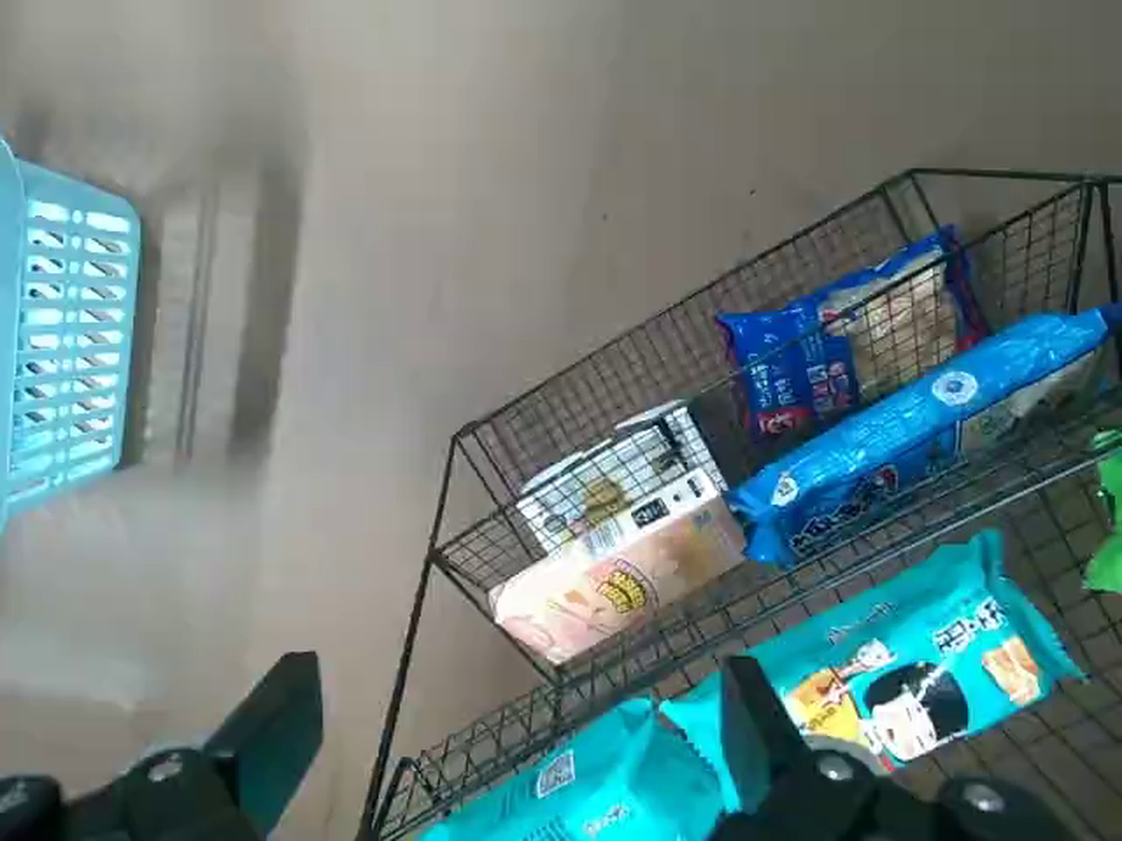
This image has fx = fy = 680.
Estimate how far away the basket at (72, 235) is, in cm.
54.8
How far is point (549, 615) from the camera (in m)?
0.417
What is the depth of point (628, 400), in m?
0.587
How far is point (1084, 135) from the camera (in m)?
0.525
